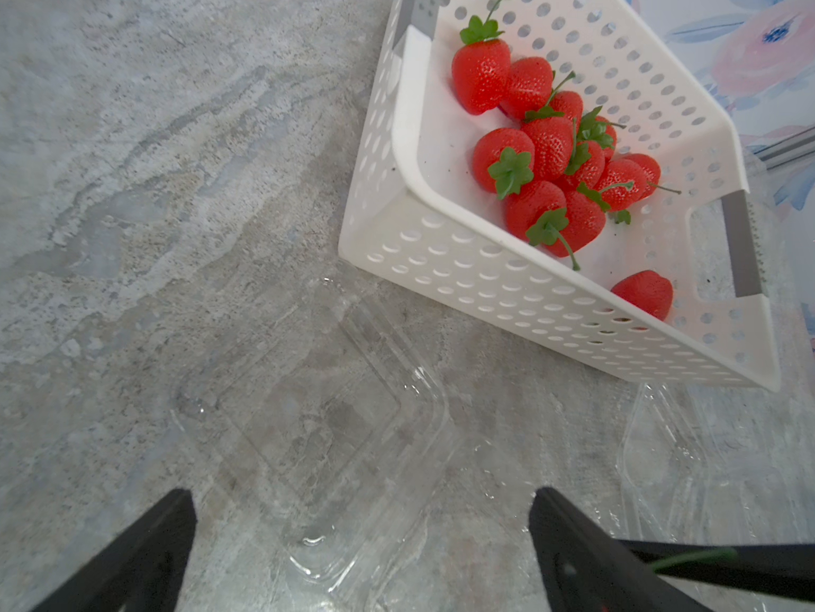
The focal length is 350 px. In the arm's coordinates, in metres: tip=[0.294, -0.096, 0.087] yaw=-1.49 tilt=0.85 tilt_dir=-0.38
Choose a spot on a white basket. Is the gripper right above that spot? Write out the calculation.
White basket: at (423, 233)
Going straight down, the gripper lands at: (290, 463)
Offset right in the image ≈ 0.030 m
Offset up in the image ≈ 0.082 m
Image right, in the arm's axes = (cos(yaw), sin(yaw)) = (cos(-1.49), sin(-1.49)) = (0.081, -0.997)
Image up, in the arm's axes = (-sin(yaw), cos(yaw)) = (0.997, 0.081)
Move = offset right · image right + offset up · image up = 0.030 · (0.081, -0.997) + 0.082 · (0.997, 0.081) = (0.084, -0.023) m
Goal = tip + move = (0.294, -0.096) + (0.084, -0.023) = (0.378, -0.119) m
Distance to move = √(0.084² + (-0.023)²) = 0.087 m
Lined up (within 0.02 m)? 0.087 ≥ 0.02, so no
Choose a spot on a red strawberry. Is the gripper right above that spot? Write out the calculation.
Red strawberry: at (645, 288)
Going straight down, the gripper lands at: (290, 463)
Offset right in the image ≈ 0.268 m
Offset up in the image ≈ 0.105 m
Image right, in the arm's axes = (cos(yaw), sin(yaw)) = (cos(-1.49), sin(-1.49)) = (0.081, -0.997)
Image up, in the arm's axes = (-sin(yaw), cos(yaw)) = (0.997, 0.081)
Move = offset right · image right + offset up · image up = 0.268 · (0.081, -0.997) + 0.105 · (0.997, 0.081) = (0.126, -0.259) m
Goal = tip + move = (0.294, -0.096) + (0.126, -0.259) = (0.420, -0.355) m
Distance to move = √(0.126² + (-0.259)²) = 0.288 m
Lined up (within 0.02 m)? 0.288 ≥ 0.02, so no
